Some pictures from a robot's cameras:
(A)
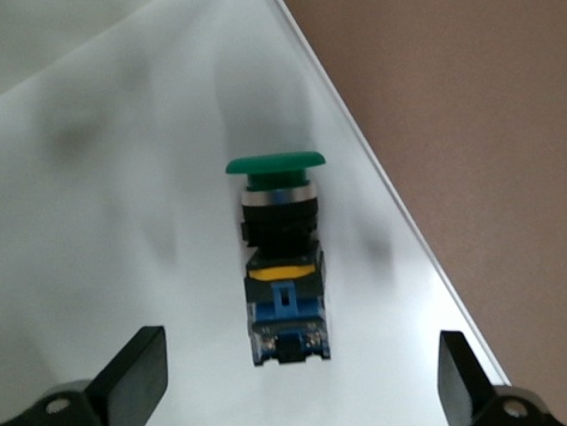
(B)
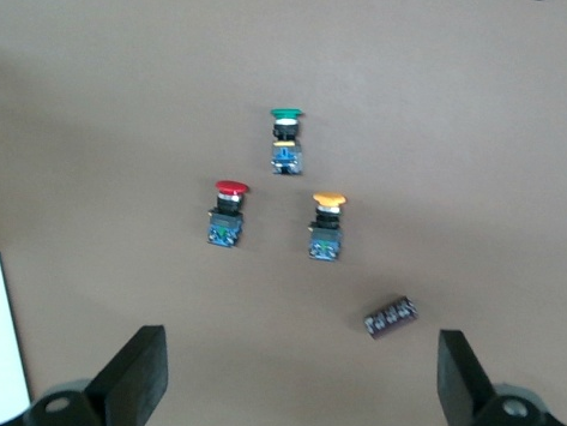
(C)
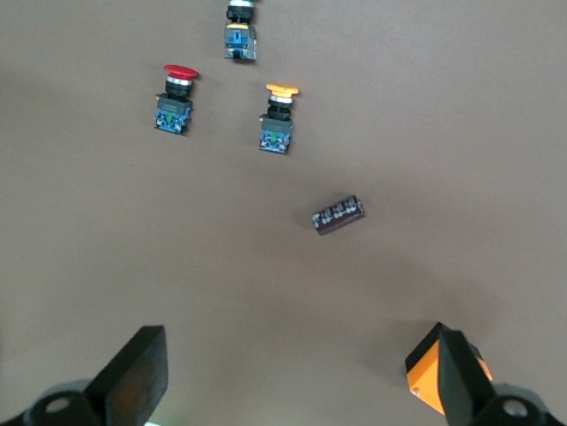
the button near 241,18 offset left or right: Left 9.5 cm
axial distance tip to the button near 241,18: 39.0 cm
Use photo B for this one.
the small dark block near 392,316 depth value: 57.0 cm
